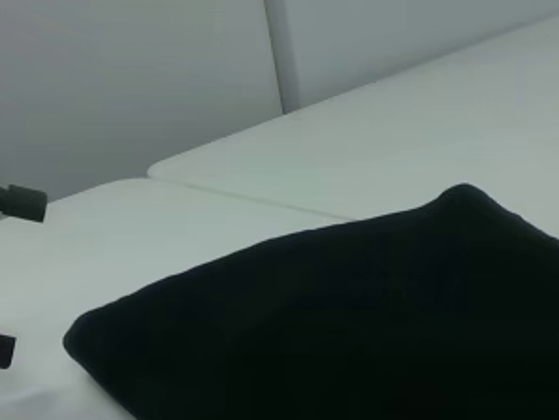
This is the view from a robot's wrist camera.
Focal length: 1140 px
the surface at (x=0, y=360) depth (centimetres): 51
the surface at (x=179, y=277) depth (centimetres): 61
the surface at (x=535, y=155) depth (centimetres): 73
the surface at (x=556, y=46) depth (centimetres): 103
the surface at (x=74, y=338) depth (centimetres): 55
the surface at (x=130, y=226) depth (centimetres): 74
